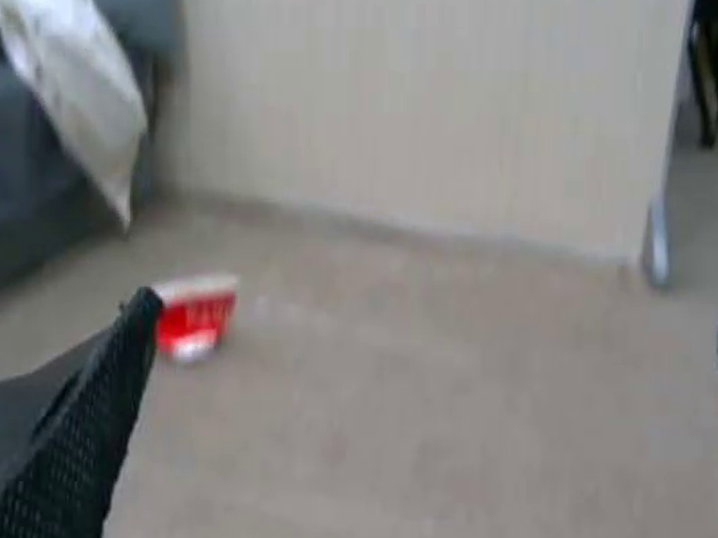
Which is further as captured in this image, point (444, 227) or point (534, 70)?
point (444, 227)

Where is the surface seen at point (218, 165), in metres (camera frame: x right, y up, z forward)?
(-0.338, 0.184, 1.648)

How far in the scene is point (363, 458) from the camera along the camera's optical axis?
853mm

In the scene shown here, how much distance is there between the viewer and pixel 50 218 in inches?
51.60

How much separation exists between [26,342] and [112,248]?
0.330m

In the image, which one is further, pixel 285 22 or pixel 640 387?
pixel 285 22

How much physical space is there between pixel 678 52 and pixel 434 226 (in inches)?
22.25

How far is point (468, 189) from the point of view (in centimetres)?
148.6

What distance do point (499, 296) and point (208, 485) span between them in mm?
659

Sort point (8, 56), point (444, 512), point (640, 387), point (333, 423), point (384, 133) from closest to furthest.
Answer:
1. point (444, 512)
2. point (333, 423)
3. point (640, 387)
4. point (8, 56)
5. point (384, 133)

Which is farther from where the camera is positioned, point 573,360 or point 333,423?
point 573,360

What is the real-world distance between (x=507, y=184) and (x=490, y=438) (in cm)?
65.8

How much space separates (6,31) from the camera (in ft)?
4.172

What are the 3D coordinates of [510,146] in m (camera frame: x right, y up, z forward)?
(0.328, 0.195, 1.436)

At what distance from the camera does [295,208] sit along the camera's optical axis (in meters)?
1.596

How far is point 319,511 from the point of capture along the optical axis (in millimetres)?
774

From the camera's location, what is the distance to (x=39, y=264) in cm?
131.5

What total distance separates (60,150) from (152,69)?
14.77 inches

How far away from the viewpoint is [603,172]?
1392 mm

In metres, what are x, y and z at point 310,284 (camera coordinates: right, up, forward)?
(-0.090, -0.025, 1.268)

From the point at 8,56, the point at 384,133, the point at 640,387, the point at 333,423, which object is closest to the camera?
the point at 333,423

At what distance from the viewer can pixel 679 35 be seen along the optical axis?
1296 millimetres

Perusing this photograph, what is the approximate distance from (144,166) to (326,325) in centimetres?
71.7
